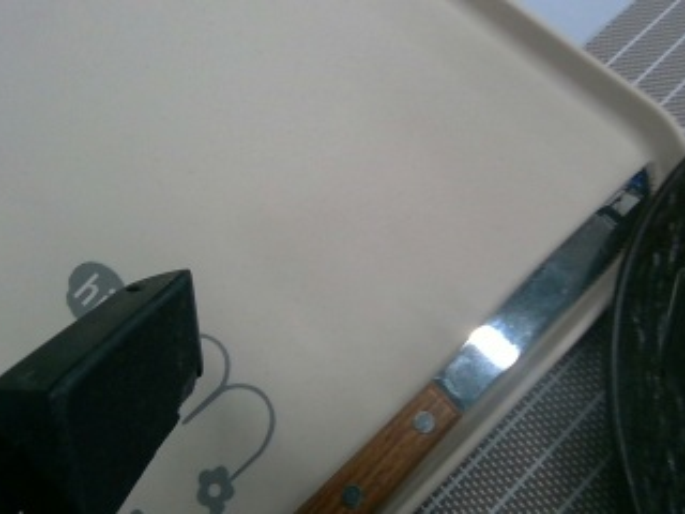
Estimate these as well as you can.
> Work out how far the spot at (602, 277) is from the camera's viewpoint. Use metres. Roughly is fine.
0.14 metres or so.
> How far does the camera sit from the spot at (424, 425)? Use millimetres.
127 millimetres or so.
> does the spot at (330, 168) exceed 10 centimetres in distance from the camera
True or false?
True.
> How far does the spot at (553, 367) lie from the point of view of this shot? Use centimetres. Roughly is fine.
Estimated at 14 centimetres.
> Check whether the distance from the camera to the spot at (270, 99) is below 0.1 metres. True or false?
False.
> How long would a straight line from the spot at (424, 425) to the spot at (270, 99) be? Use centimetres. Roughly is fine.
roughly 13 centimetres
